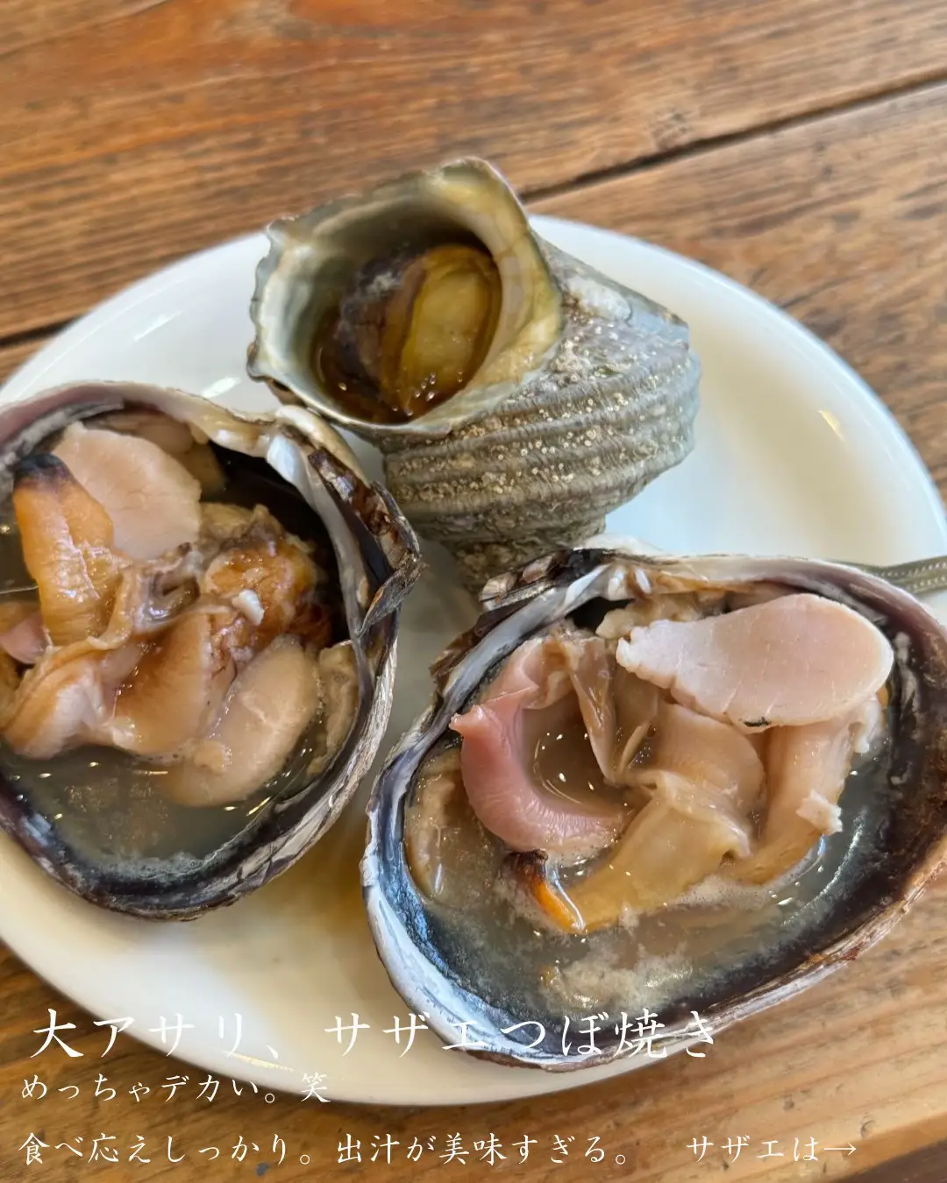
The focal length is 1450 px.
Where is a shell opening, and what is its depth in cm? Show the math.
Position in the image: (405, 300)
Edge pixels: (251, 349), (544, 259)
Span in the image = sqrt((544 - 251)^2 + (349 - 259)^2) = 307 px
True span ≈ 4.9 cm
Depth = focal length * true span / span in the image = 1450 * 4.9 / 307 = 23.1 cm
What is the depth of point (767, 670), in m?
0.206
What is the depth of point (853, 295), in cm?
26.9
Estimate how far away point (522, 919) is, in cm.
21.1
